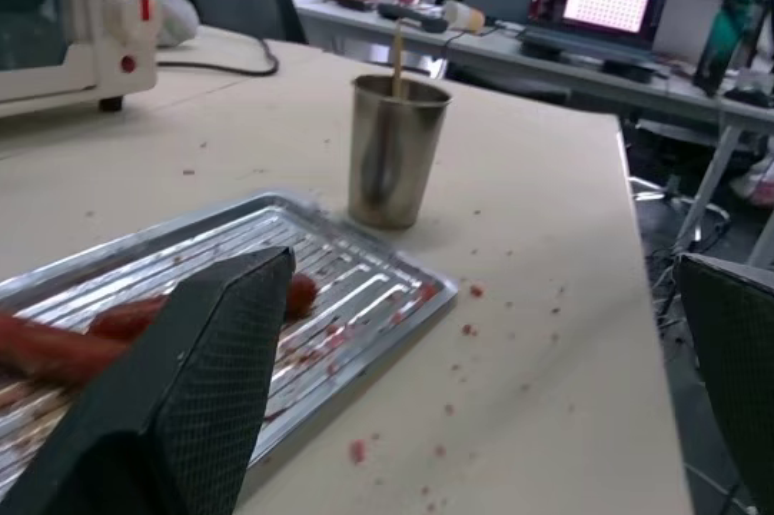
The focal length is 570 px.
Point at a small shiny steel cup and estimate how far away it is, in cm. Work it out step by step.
Pixel: (394, 132)
Edge pixels: (350, 150), (433, 154)
Apparent span = sqrt((433 - 350)^2 + (154 - 150)^2) = 83 px
Physical span: about 5.3 cm
Distance from the camera = focal length * physical span / apparent span = 570 * 5.3 / 83 = 36.4 cm
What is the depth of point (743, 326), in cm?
8.1
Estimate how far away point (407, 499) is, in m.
0.19
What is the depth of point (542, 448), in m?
0.22
